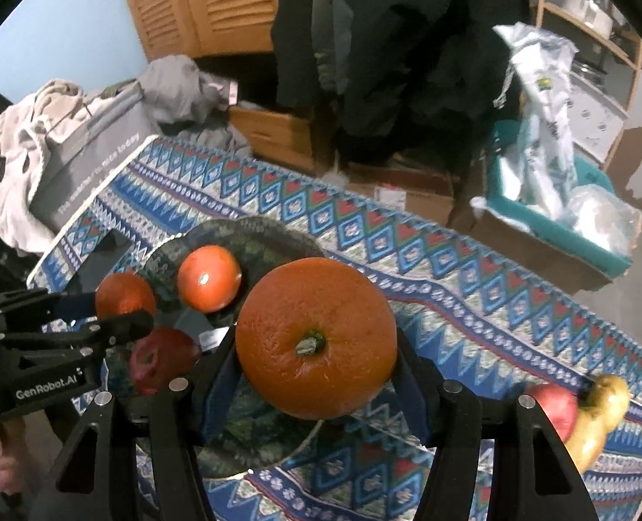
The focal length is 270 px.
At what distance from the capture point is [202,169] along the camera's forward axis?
1.185 ft

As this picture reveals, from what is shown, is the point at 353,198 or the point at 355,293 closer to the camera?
the point at 355,293

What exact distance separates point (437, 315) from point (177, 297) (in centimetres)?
26.7

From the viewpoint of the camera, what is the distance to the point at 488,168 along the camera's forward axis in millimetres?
395

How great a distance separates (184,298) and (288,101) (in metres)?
0.477

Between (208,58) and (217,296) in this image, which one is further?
(208,58)

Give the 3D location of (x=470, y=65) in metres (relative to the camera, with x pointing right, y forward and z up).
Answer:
(0.262, 0.329, 0.338)

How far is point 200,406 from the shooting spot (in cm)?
6.4

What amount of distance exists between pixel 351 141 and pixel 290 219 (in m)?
0.504

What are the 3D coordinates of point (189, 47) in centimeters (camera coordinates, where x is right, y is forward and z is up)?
(-41.4, 59.3, 68.2)

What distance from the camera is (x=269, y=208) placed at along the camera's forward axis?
317 millimetres

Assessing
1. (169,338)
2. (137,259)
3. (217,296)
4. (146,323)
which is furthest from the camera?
(137,259)

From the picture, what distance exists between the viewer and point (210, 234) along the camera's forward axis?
290 mm

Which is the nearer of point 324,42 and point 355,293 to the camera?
point 355,293

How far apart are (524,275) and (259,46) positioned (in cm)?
73.3

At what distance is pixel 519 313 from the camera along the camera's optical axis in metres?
0.220

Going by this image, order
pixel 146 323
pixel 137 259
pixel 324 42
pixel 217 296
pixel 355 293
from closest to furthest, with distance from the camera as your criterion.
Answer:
pixel 355 293 < pixel 146 323 < pixel 217 296 < pixel 137 259 < pixel 324 42

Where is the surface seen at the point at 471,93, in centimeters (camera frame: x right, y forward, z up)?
(27.0, 36.5, 29.9)

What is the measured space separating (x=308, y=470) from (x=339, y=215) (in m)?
0.250

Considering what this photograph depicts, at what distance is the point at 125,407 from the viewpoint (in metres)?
0.059

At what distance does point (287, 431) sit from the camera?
187mm

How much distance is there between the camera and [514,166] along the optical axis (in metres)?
0.390

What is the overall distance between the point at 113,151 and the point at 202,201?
291 millimetres
